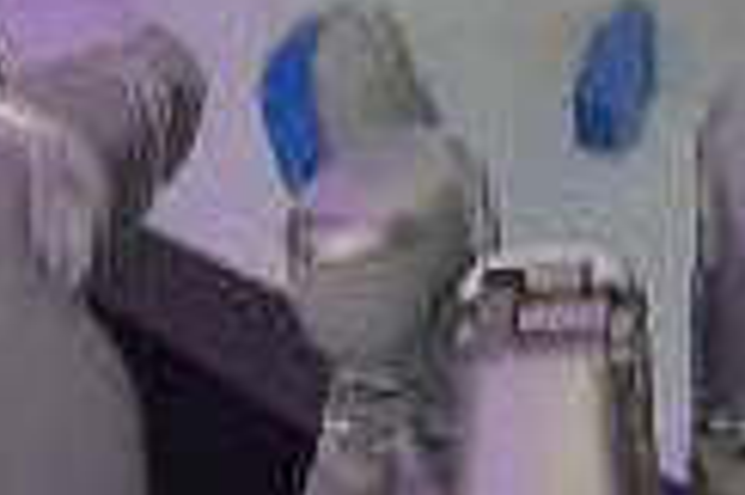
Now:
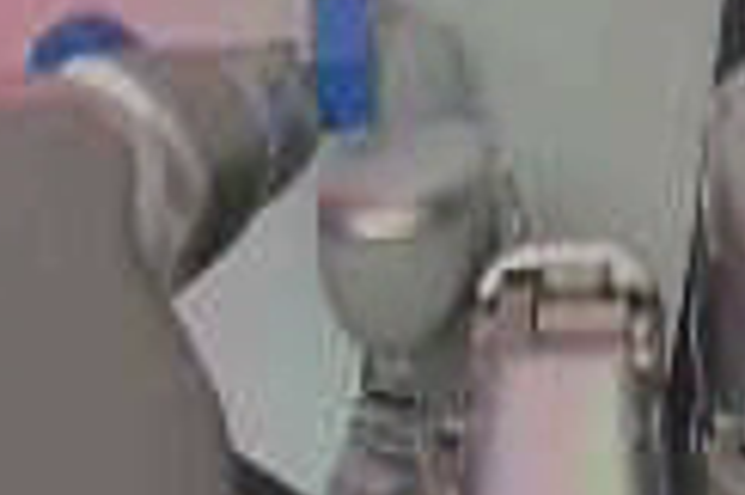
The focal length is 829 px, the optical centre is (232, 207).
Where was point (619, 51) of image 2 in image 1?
out of view
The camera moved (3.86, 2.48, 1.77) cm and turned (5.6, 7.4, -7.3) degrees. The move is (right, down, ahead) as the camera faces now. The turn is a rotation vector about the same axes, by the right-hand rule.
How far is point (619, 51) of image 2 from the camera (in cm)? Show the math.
Match in image 1: out of view, so can't triangulate
Depth ≈ 11.9 cm
